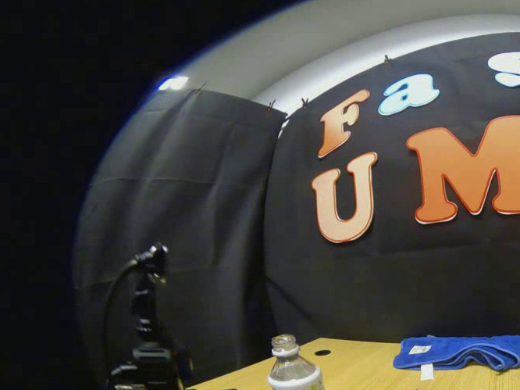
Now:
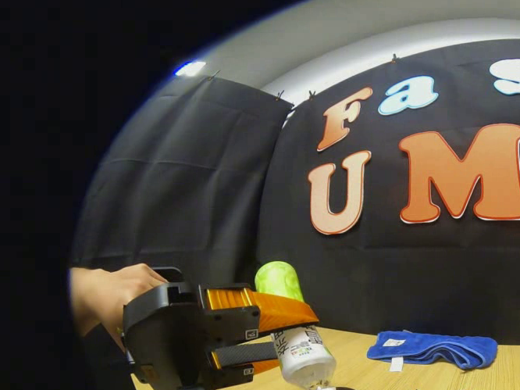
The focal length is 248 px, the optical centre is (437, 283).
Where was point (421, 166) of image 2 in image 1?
[432, 164]
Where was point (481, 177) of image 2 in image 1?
[496, 171]
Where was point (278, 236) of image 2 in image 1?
[286, 248]
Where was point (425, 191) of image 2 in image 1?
[440, 189]
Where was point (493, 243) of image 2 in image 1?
[514, 237]
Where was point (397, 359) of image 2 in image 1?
[427, 367]
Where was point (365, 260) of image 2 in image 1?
[382, 265]
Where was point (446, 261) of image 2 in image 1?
[469, 259]
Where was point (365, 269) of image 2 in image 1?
[382, 274]
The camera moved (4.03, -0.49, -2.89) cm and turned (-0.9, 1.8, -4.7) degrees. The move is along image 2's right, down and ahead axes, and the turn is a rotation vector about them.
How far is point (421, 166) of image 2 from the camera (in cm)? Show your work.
Match in image 1: (432, 164)
Lens distortion: too large to triangulate
Estimated depth ≈ 62.3 cm
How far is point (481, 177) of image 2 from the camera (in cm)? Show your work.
Match in image 1: (496, 171)
Lens distortion: too large to triangulate
Estimated depth ≈ 56.6 cm
